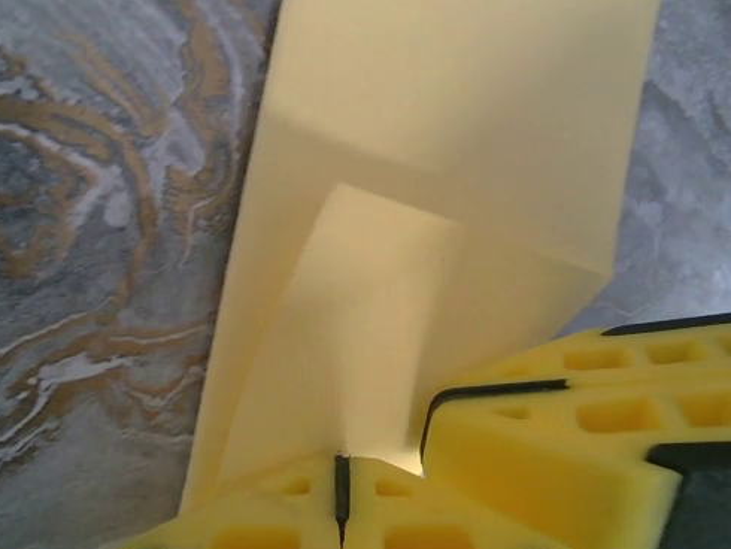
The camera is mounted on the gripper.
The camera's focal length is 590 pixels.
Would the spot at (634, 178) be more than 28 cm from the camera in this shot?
no

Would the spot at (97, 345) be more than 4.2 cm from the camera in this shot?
yes

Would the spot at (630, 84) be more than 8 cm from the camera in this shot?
yes

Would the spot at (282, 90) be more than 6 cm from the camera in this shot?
yes

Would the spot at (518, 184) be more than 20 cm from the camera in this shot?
no

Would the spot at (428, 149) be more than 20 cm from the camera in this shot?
no

